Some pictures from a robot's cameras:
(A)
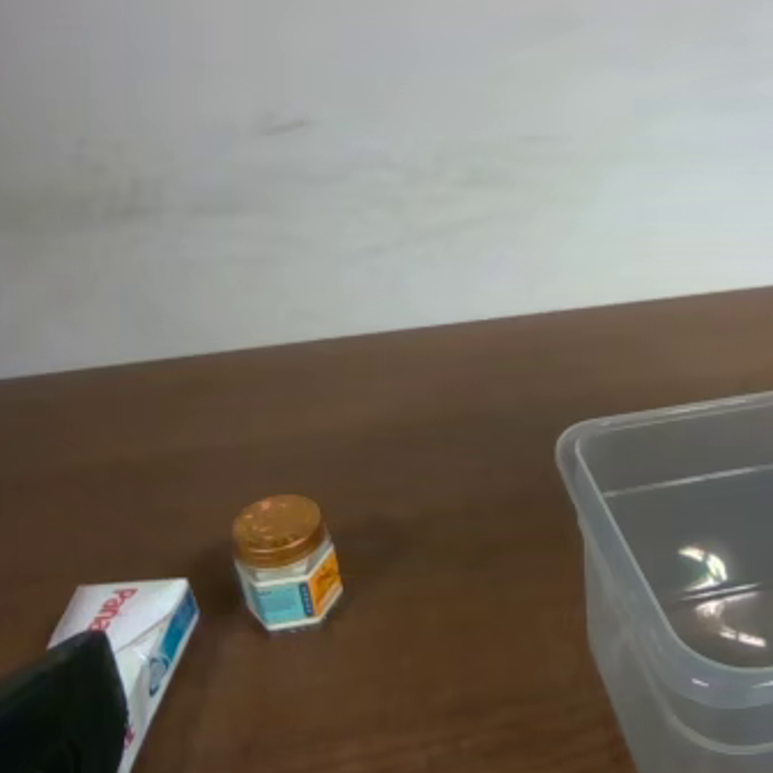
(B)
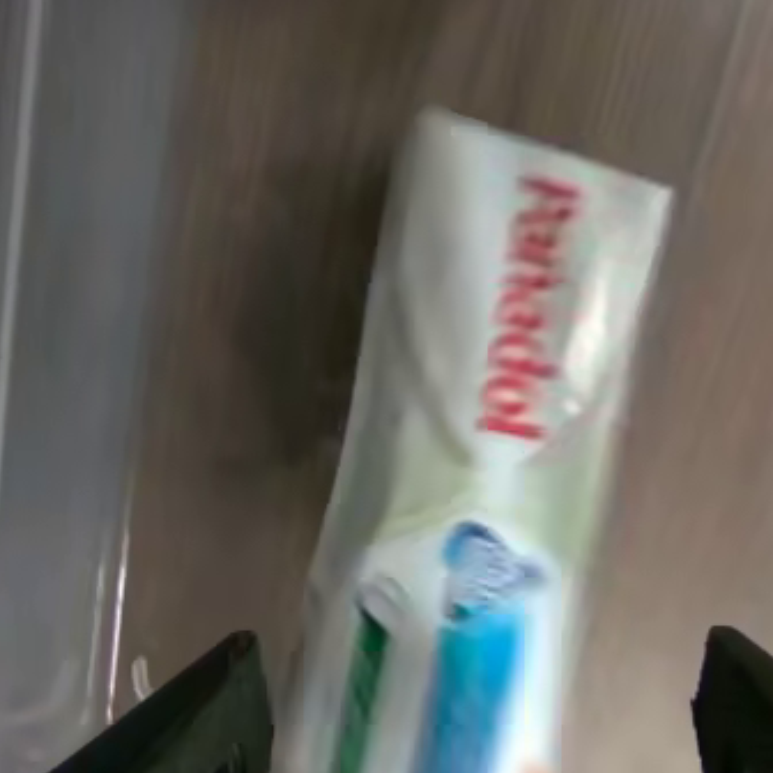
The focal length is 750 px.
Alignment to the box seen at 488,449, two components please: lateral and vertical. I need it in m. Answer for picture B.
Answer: right by 0.000 m / up by 0.003 m
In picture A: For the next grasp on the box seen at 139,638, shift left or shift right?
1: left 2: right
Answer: 1
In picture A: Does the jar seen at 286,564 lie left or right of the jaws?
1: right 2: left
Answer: 2
